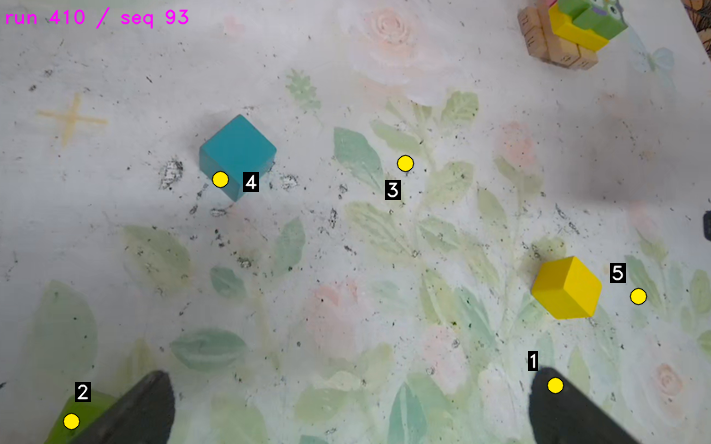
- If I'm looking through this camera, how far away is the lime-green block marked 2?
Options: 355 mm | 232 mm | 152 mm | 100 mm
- 152 mm
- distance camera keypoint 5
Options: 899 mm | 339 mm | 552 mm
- 339 mm
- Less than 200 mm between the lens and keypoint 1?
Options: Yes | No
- Yes
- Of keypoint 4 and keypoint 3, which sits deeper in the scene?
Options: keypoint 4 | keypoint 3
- keypoint 3
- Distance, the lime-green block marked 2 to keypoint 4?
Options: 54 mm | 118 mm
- 118 mm
